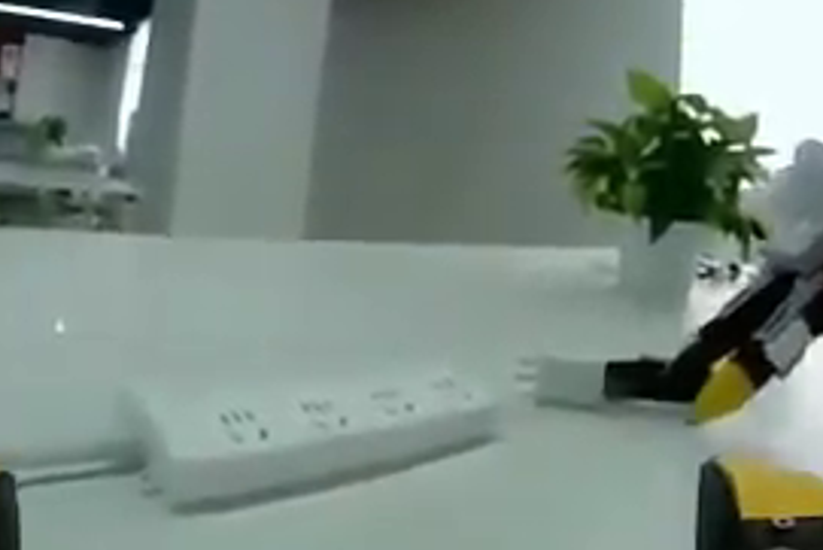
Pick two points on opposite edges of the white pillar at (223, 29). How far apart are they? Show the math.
Physical size ≈ 86.6 cm
Edge pixels: (152, 21), (324, 41)
Size in the image = √((324 − 152)² + (41 − 21)²) = 173 px
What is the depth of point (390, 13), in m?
3.749
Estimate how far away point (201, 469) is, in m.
0.253
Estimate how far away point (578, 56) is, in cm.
271.4
